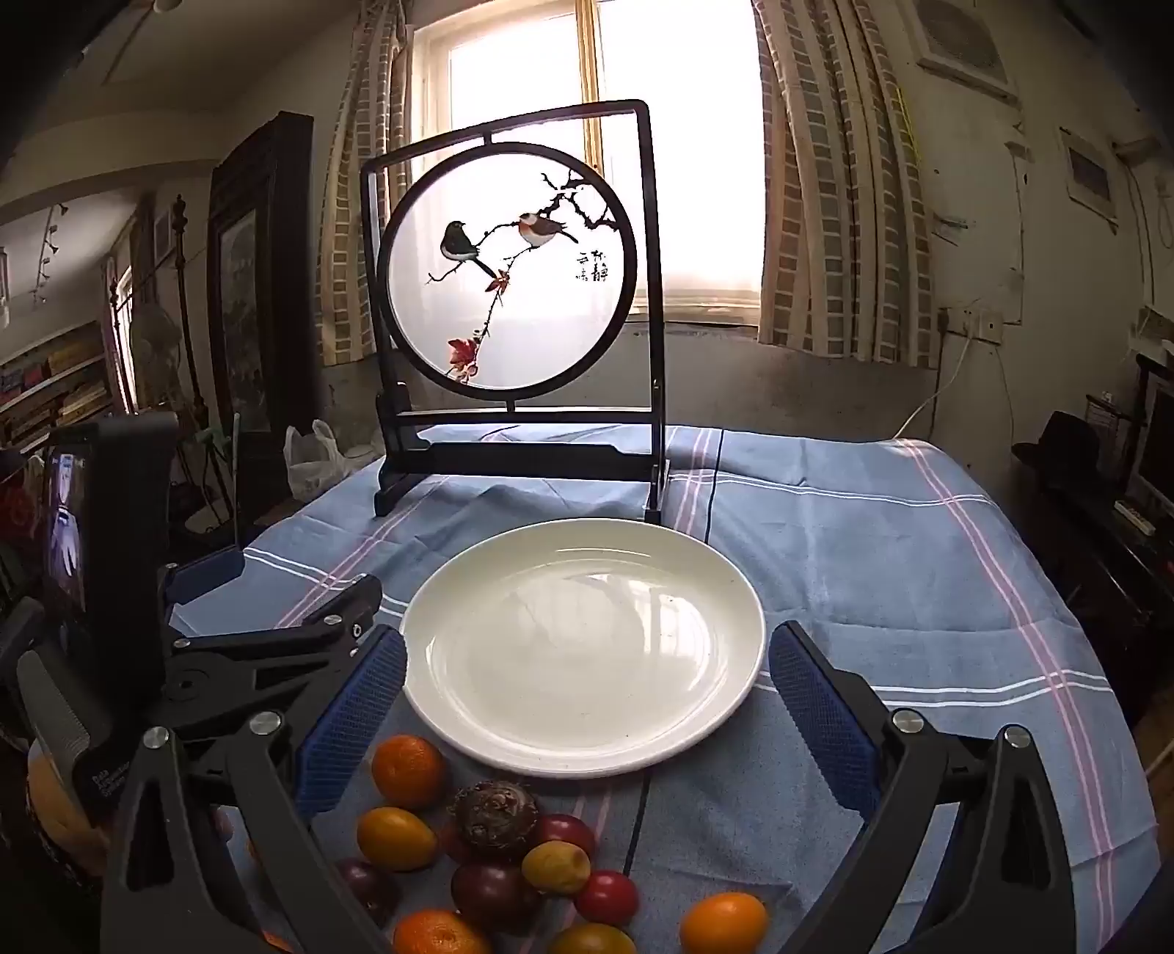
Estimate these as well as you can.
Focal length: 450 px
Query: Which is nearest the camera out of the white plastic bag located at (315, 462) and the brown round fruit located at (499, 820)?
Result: the brown round fruit
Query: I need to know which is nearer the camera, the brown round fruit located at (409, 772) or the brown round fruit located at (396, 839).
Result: the brown round fruit located at (396, 839)
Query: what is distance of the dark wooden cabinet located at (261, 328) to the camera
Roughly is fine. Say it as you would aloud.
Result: one hundred nineteen centimetres
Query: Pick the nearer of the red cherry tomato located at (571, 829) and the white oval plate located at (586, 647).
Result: the red cherry tomato
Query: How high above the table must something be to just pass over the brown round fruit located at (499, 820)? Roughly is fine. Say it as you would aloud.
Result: four centimetres
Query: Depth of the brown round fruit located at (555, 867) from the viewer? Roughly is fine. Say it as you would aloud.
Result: fourteen centimetres
